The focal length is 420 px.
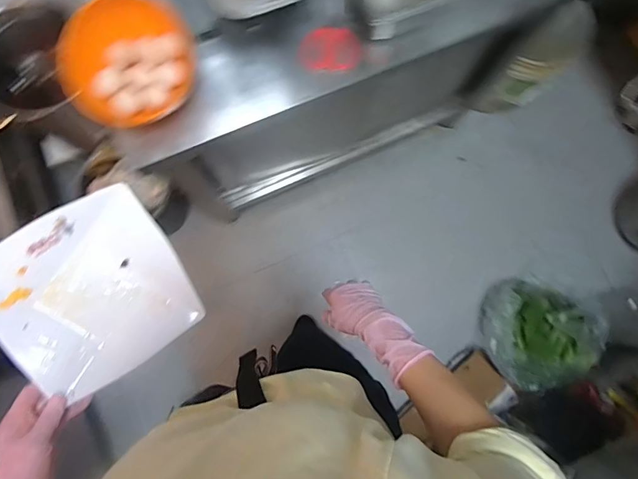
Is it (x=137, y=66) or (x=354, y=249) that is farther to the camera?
(x=354, y=249)

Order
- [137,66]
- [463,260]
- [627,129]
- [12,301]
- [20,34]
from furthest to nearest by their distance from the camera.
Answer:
[627,129] → [463,260] → [20,34] → [137,66] → [12,301]

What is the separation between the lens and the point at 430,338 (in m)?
1.413

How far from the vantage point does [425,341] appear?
4.630 feet

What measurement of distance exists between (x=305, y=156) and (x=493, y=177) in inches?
26.87

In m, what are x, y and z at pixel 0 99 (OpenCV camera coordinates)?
(-0.858, -0.377, 1.091)

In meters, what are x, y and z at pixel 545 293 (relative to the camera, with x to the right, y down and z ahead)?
(0.737, 0.173, 1.420)

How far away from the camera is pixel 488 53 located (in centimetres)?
113.0

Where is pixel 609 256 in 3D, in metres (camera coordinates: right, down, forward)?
(0.993, 0.053, 1.483)

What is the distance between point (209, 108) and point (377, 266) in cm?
88.0

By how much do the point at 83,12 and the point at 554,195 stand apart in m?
1.484

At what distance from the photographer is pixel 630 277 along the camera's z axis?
1.466 m

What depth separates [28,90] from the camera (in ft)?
3.598

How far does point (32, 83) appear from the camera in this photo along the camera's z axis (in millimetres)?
1076

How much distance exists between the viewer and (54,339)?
49.9 centimetres

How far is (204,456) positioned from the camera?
32.4cm

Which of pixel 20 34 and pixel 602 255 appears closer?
pixel 20 34

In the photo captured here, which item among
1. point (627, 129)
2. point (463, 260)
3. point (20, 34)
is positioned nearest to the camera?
point (20, 34)

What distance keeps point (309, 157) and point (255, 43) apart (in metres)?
0.537

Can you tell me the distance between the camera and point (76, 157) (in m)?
1.230

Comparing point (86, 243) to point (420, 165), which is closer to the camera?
point (86, 243)

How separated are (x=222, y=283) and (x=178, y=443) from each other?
120.1cm

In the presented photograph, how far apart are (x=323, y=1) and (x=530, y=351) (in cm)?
123.1
